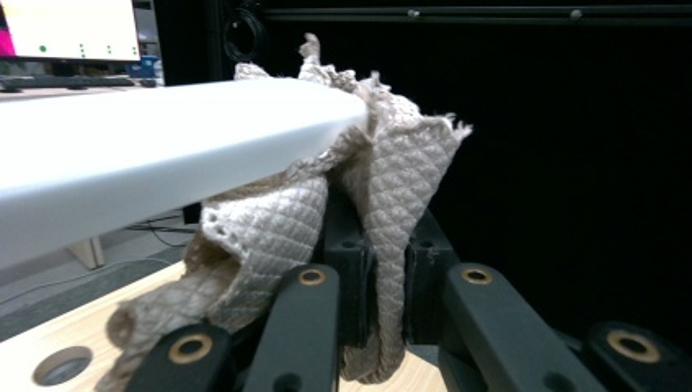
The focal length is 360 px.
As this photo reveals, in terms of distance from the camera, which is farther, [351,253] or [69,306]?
[69,306]

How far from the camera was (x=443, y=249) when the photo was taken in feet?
0.262

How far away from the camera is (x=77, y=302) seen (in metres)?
1.341

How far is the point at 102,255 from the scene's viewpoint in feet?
5.133

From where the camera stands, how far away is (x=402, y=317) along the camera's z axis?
0.085 metres

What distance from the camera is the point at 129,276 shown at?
1.502 meters

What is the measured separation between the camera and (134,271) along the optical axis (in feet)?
5.036

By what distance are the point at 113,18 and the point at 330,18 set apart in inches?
44.85

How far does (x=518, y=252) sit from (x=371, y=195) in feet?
3.220

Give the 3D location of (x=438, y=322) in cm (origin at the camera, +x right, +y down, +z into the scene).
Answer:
(2.1, 2.9, 8.1)

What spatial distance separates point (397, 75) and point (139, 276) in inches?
52.47

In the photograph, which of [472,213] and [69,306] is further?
[69,306]

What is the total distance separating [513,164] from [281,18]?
862 mm

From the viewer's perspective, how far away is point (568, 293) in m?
0.896

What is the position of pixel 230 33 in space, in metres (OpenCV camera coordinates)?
(-0.398, -0.569, 1.227)

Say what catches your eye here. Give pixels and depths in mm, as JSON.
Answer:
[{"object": "beige quilted cloth", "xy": [390, 187], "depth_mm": 85}]

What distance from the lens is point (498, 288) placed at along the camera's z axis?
0.222 feet

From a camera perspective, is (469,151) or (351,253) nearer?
(351,253)
